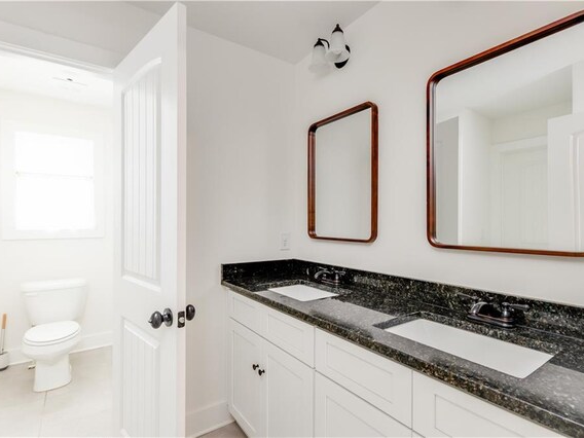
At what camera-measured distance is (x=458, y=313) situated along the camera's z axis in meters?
1.25

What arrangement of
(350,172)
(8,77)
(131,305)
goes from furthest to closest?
(8,77) → (350,172) → (131,305)

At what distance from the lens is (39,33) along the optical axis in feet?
4.97

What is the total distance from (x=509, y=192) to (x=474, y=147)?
23 centimetres

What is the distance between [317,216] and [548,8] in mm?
1420

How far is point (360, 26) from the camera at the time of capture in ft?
5.76

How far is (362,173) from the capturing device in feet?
5.84

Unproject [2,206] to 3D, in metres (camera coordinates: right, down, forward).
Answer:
(-2.36, -0.11, 2.68)

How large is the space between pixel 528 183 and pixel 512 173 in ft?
0.22

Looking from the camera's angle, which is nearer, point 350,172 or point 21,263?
point 350,172

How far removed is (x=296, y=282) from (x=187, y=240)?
2.26 ft

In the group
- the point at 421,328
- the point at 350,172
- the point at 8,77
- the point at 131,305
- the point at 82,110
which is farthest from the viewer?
the point at 82,110

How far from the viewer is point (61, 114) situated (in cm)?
292

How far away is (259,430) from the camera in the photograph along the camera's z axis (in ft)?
5.25

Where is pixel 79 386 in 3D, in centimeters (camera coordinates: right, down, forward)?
(-155, 122, 238)

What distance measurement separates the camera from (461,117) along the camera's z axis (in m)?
1.31

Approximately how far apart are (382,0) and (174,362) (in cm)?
193

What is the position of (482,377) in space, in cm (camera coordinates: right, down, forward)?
(44, 37, 73)

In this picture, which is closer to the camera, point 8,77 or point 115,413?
point 115,413

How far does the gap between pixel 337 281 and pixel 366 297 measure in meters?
0.35

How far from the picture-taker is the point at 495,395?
2.23 ft

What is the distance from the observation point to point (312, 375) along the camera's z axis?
1.26 metres

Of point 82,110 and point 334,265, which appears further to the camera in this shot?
point 82,110
